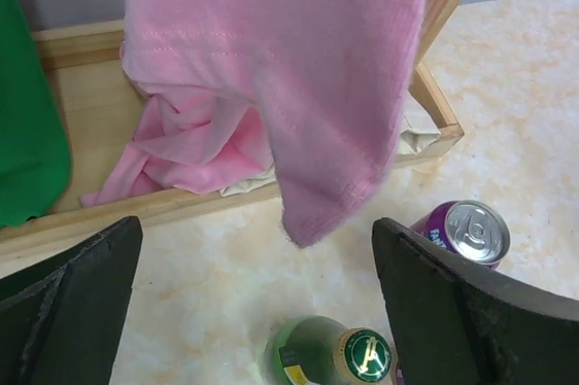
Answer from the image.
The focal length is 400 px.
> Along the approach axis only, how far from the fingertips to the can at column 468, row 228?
9.5 cm along the approach axis.
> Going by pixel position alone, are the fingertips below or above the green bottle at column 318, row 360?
The fingertips appear above the green bottle at column 318, row 360 in the picture.
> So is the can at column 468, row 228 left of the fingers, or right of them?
Right!
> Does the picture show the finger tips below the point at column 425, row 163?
Yes.
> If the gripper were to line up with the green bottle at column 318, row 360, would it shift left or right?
I'd say right.
